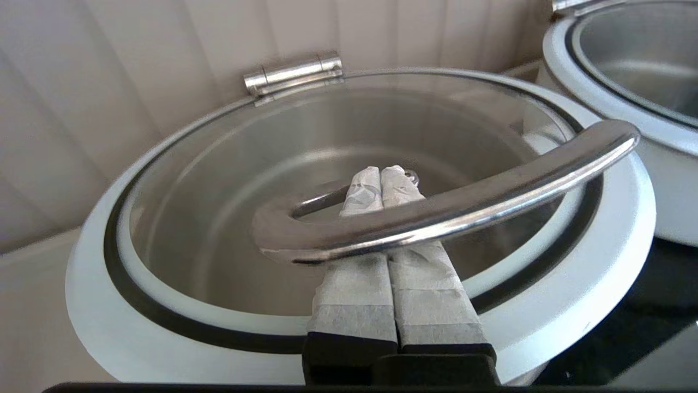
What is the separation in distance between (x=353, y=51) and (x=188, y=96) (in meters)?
0.21

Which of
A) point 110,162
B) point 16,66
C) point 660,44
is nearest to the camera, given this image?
point 16,66

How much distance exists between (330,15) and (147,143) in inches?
10.26

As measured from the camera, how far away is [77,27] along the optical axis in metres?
0.32

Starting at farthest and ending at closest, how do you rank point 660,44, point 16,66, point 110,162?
point 660,44, point 110,162, point 16,66

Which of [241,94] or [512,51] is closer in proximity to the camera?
[241,94]

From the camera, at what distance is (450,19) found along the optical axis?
19.57 inches

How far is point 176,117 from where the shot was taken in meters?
0.40

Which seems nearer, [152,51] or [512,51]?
[152,51]

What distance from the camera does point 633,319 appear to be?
31.7cm

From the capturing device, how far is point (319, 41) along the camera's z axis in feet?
1.39

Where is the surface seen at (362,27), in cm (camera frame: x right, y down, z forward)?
(1.5, -22.0, 43.8)

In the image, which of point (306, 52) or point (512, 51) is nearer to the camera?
point (306, 52)

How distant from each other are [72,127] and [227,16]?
0.651 feet

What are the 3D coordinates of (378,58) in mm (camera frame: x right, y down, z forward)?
(39, -196, 477)

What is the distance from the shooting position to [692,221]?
325mm

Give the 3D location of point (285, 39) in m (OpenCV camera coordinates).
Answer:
(-0.076, -0.190, 0.406)

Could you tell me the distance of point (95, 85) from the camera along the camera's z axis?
35.0 cm

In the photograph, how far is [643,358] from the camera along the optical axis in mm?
293

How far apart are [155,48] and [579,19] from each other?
553 millimetres

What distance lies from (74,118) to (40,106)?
0.03 meters

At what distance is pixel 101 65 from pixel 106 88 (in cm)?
2.2

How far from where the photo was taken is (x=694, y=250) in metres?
0.36
